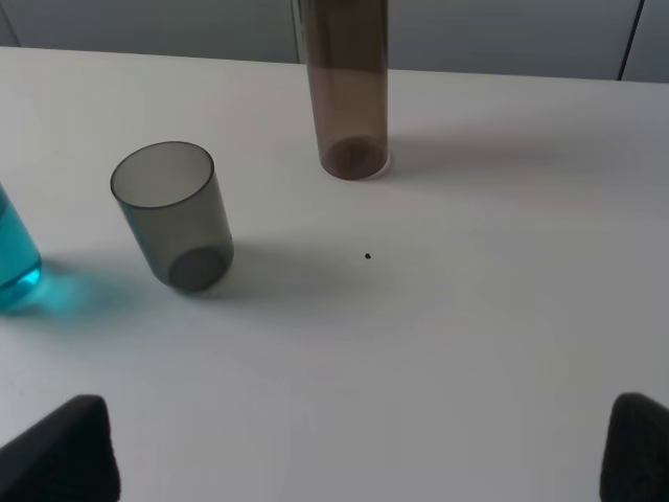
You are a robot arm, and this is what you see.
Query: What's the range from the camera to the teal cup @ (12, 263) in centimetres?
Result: 40.9
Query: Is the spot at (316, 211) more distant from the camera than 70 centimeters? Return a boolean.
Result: False
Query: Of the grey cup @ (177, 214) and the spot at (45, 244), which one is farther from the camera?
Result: spot at (45, 244)
